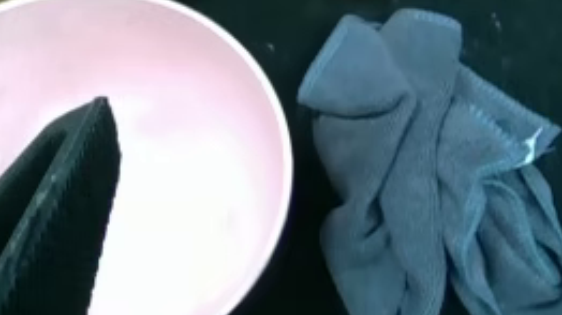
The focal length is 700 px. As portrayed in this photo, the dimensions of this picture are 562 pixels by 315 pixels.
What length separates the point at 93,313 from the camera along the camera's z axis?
0.913 ft

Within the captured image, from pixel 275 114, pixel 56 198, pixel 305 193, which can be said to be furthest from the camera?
pixel 305 193

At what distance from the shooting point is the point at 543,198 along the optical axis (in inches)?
11.03

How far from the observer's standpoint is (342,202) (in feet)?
1.02

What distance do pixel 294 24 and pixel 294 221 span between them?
0.340 feet

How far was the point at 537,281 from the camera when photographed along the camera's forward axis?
279mm

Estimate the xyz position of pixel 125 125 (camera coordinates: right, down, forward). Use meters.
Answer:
(-0.068, -0.014, 0.308)

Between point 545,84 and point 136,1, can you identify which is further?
point 545,84

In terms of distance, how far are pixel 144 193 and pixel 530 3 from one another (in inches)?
8.88

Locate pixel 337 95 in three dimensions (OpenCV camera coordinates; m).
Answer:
(0.025, -0.027, 0.295)

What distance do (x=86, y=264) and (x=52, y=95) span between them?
0.682 feet

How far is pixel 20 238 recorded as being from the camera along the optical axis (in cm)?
8.7

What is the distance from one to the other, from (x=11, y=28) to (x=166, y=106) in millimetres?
69

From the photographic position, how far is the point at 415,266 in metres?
0.26

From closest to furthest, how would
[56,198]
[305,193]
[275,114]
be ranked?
[56,198], [275,114], [305,193]

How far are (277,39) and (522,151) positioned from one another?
0.14 m

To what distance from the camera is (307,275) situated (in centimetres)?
30.2

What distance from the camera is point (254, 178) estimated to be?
0.906 feet

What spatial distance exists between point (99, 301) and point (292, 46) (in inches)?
5.96

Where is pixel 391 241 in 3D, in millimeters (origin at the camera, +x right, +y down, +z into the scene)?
(43, 32, 268)

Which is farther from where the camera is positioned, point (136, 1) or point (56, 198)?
point (136, 1)

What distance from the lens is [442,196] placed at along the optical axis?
0.865 feet

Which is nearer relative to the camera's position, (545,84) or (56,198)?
(56,198)
